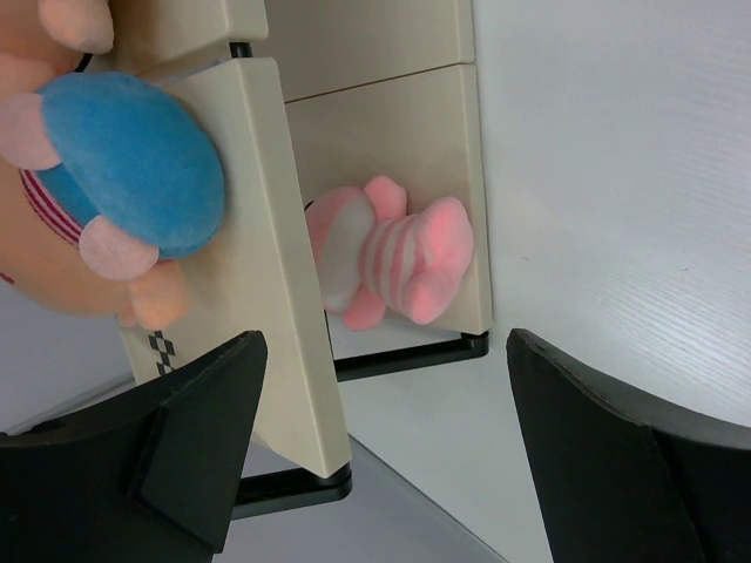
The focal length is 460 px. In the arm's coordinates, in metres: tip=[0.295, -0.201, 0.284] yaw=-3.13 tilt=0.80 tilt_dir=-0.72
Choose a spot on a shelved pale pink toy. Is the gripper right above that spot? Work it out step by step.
Shelved pale pink toy: at (394, 252)
Spot straight below the gripper: (604, 205)
Error right in the picture ≈ -0.128 m
Error up in the picture ≈ -0.039 m
Picture right, in the arm's axes = (cos(yaw), sin(yaw)) = (cos(-3.13), sin(-3.13)) = (-1.000, -0.012)
Picture up, in the arm's axes = (-sin(yaw), cos(yaw)) = (0.012, -1.000)
Move = error right · picture right + error up · picture up = -0.128 · (-1.000, -0.012) + (-0.039) · (0.012, -1.000) = (0.128, 0.041) m
Goal = tip + move = (0.295, -0.201) + (0.128, 0.041) = (0.423, -0.160) m
Distance to move = √(0.128² + 0.041²) = 0.134 m
Lined up (within 0.02 m)? 0.134 ≥ 0.02, so no
